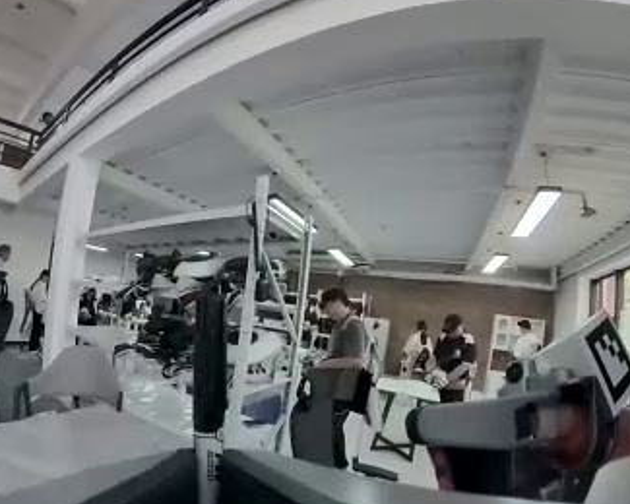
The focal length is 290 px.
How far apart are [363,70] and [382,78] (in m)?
0.143

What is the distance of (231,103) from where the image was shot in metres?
2.063

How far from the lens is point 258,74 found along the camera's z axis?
5.189 feet

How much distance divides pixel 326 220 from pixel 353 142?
5.161 feet

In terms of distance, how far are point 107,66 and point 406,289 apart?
5.857m

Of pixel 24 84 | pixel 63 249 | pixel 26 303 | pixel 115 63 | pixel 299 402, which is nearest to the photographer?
pixel 299 402

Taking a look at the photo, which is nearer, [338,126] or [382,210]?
[338,126]

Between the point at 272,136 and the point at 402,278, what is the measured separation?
412.0cm

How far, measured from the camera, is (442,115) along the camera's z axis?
7.370 ft

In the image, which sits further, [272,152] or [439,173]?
[439,173]

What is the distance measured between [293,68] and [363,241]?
412.7 cm

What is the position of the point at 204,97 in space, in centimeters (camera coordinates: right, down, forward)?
(-63.2, -101.2, 172.8)

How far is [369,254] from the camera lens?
5820 mm

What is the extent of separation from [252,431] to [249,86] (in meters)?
2.077

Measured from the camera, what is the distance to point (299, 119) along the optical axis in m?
2.405

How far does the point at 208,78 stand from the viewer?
1.564 m

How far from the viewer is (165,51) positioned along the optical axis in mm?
1642

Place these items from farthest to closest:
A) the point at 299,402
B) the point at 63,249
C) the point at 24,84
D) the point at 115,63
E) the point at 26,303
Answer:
1. the point at 24,84
2. the point at 26,303
3. the point at 115,63
4. the point at 63,249
5. the point at 299,402

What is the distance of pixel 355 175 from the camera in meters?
3.298

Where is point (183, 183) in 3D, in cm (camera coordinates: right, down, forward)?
(-167.1, -97.0, 362.3)

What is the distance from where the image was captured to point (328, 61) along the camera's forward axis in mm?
1509

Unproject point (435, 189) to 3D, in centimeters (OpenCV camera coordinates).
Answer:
(133.3, -70.1, 340.7)

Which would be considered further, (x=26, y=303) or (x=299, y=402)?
(x=26, y=303)
